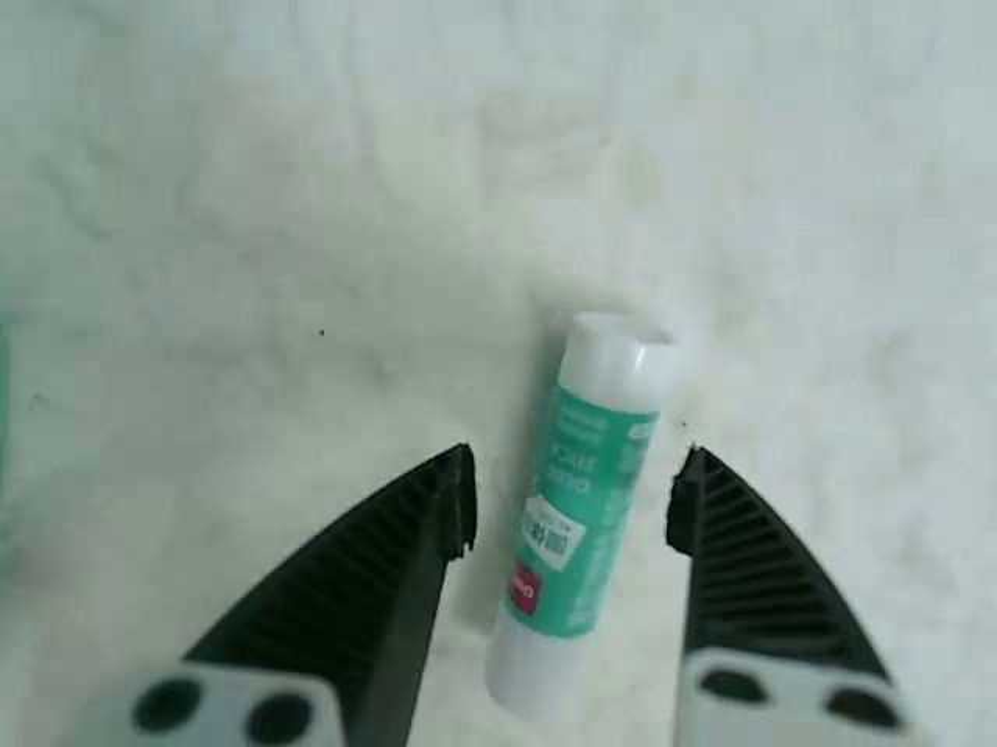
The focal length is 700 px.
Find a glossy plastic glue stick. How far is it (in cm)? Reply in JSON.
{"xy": [614, 377], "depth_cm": 12.9}
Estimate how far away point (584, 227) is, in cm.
13.6
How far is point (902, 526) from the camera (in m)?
0.147
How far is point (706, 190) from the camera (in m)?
0.132
